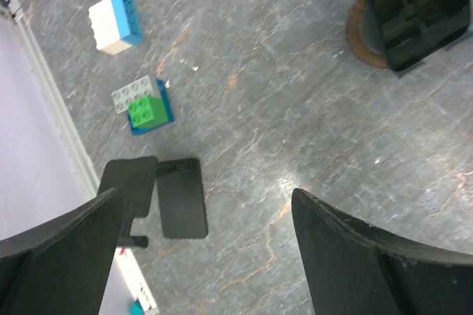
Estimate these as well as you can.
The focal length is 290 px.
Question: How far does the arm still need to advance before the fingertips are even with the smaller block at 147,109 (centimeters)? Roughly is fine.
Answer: 19

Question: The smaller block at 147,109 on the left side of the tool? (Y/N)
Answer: Y

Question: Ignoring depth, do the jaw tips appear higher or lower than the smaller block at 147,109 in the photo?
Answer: lower

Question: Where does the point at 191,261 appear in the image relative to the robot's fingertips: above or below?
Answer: below

